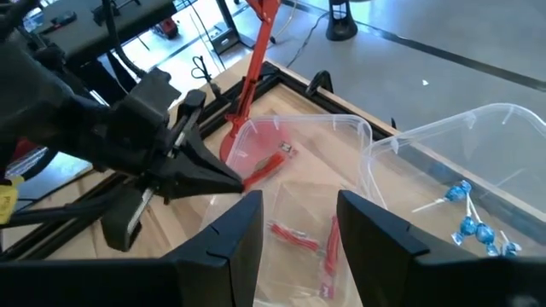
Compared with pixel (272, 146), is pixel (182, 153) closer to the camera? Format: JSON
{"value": true}
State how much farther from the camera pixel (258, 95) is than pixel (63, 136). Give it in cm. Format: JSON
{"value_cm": 44.7}
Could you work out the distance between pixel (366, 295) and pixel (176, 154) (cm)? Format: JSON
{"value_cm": 23.9}
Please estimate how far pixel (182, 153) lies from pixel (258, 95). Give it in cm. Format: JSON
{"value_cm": 43.3}
